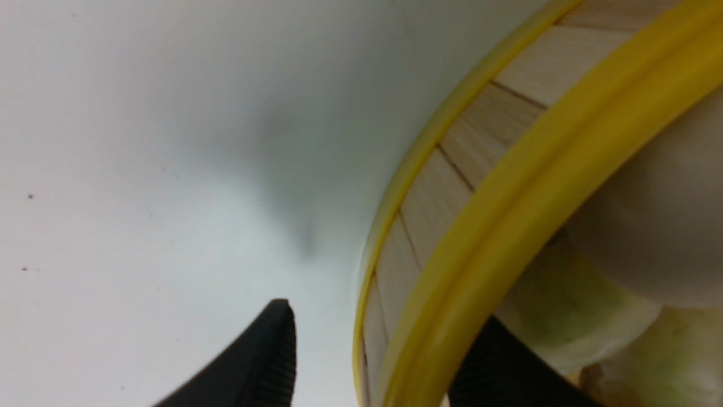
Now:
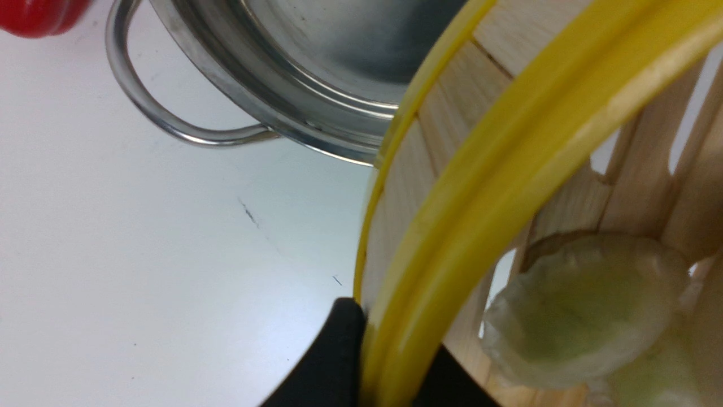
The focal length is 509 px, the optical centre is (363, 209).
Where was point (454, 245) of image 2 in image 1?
moved
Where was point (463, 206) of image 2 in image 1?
moved
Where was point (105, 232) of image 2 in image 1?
out of view
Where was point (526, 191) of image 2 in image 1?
moved
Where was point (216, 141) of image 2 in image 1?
out of view
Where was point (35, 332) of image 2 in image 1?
out of view
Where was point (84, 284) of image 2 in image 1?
out of view
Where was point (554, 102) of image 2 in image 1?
moved
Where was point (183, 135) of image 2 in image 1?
out of view
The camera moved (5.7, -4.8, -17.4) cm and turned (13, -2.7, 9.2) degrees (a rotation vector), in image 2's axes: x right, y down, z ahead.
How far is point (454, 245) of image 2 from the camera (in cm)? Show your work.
Same point in image 1: it moved, so can't triangulate
Depth ≈ 6.7 cm
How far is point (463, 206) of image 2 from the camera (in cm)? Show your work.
Same point in image 1: it moved, so can't triangulate
Depth ≈ 6.6 cm
